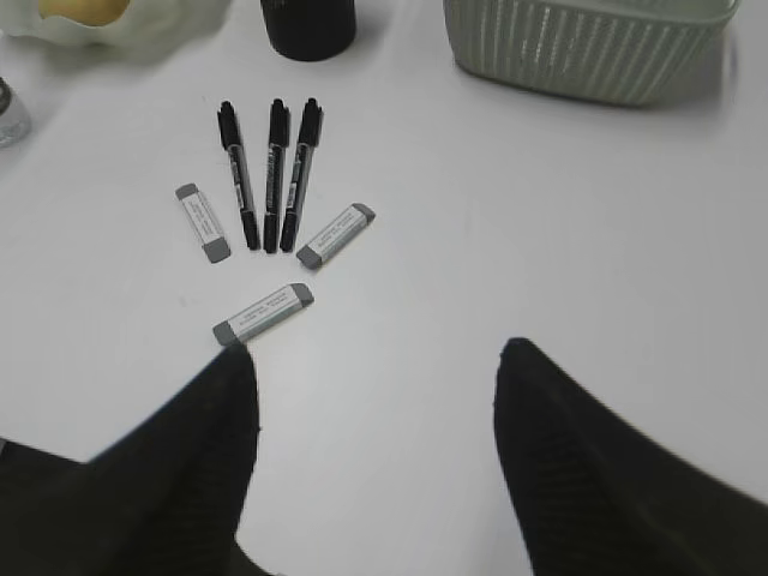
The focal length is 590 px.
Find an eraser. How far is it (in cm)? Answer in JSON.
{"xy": [348, 225], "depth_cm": 38.7}
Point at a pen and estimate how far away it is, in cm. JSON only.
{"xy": [228, 120], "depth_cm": 43.8}
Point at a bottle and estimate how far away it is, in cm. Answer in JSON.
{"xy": [15, 117], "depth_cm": 43.2}
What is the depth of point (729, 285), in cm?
36.5
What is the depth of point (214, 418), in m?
0.091
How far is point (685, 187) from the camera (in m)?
0.404
